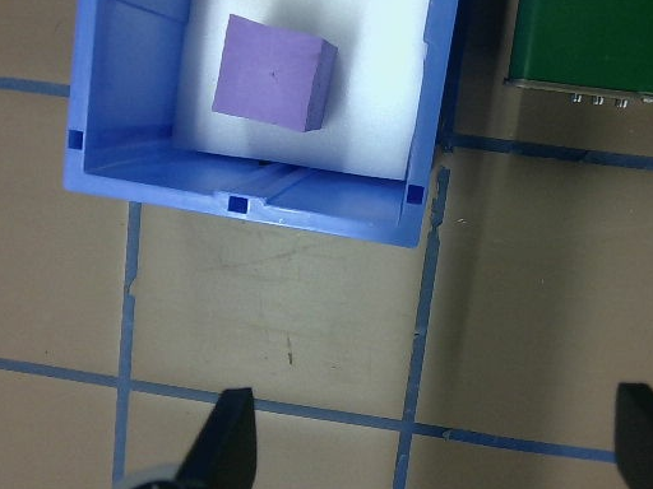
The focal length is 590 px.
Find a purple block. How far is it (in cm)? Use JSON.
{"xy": [274, 69], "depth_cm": 36.0}
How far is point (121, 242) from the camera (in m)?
0.484
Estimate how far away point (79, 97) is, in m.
0.338
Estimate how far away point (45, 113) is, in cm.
47.2
